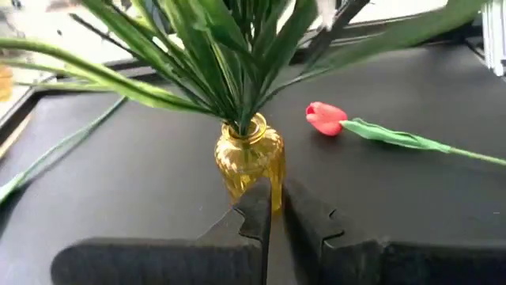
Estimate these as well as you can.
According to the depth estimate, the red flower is 27.9 cm from the camera.
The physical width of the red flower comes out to 4.2 cm.
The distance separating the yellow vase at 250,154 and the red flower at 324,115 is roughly 13.0 cm.
